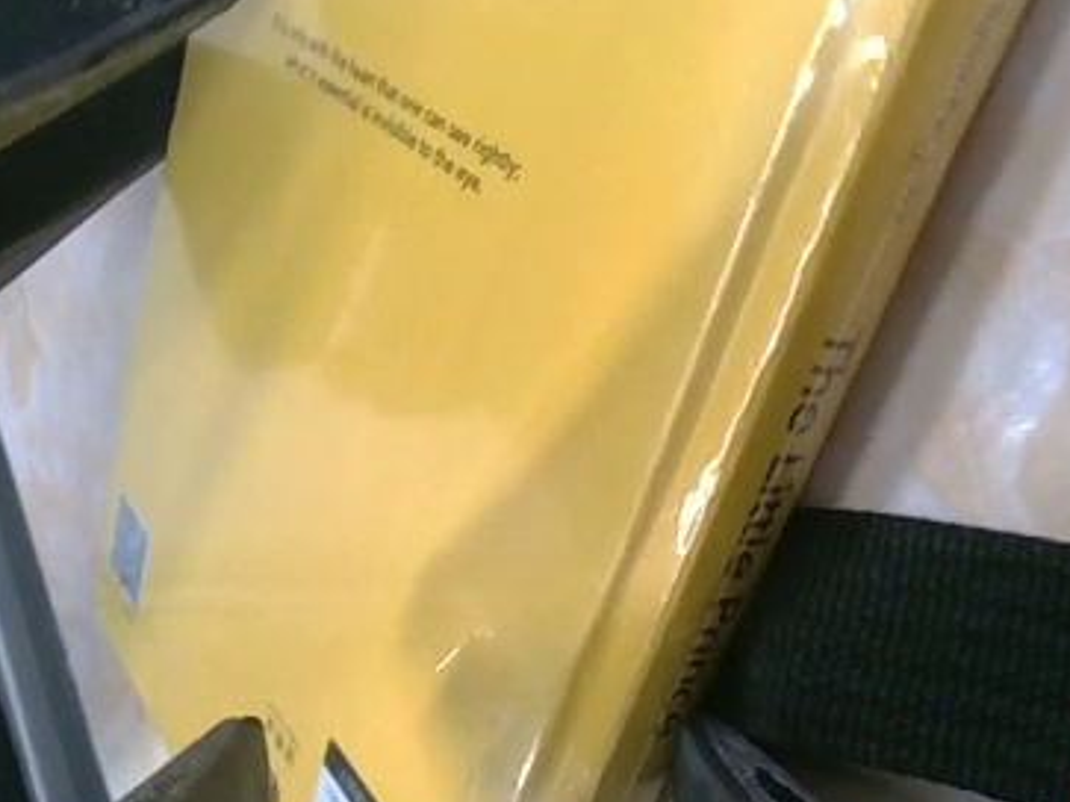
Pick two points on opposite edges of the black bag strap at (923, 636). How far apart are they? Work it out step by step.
Real size ≈ 2.4 cm
Opposite edges: (893, 771), (949, 524)
Size in the image = √((949 - 893)² + (771 - 524)²) = 253 px
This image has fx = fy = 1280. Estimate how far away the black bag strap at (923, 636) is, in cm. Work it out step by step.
Depth = focal length × real size / size in the image = 1280 × 2.4 / 253 = 12.1 cm
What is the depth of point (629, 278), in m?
0.14
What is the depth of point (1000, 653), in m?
0.11
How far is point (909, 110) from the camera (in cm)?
11.3
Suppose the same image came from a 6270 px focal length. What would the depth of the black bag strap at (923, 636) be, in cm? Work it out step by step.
Depth = focal length × real size / size in the image = 6270 × 2.4 / 253 = 59.5 cm
